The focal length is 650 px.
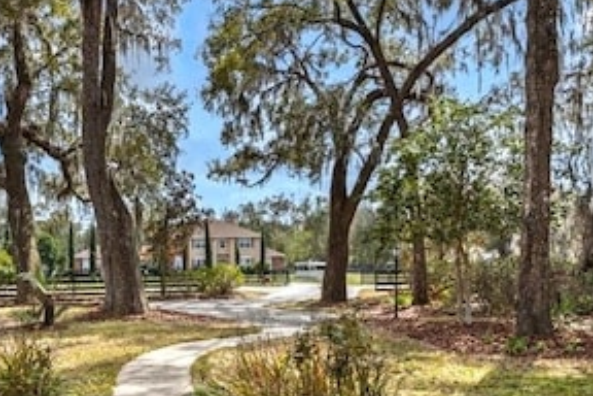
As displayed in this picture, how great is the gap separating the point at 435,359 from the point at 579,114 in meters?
9.26

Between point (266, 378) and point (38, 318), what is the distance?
7855mm

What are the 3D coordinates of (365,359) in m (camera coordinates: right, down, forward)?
(0.48, 1.17, 4.73)

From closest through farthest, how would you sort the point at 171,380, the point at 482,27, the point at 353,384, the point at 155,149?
the point at 353,384 < the point at 171,380 < the point at 482,27 < the point at 155,149

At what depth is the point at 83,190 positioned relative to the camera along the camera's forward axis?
19213 millimetres

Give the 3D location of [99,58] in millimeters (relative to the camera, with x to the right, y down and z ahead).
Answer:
(-3649, -2555, 11889)

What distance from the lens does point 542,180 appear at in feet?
29.3

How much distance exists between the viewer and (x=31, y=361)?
14.4 feet

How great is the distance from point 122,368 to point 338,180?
1098 cm

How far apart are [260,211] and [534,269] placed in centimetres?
4479

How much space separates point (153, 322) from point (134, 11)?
6262 millimetres

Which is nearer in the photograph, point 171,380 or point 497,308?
point 171,380

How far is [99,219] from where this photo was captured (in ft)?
39.1

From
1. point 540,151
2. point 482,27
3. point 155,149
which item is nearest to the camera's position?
point 540,151

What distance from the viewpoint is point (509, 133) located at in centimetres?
1153

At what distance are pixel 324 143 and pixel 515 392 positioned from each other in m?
12.2

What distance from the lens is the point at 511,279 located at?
1305cm

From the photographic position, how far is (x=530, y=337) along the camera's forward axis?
9029mm

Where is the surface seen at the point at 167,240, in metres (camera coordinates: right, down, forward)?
(-5.52, 1.79, 27.15)

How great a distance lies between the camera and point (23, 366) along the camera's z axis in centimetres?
425

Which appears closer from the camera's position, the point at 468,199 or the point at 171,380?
the point at 171,380

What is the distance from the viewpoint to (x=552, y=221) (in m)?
11.6
